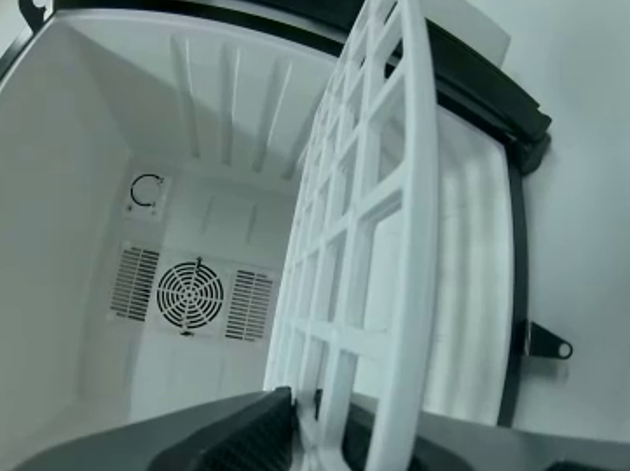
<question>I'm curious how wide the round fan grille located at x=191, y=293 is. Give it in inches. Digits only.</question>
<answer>3.3</answer>
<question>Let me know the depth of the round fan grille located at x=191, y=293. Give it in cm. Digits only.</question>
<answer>31.7</answer>
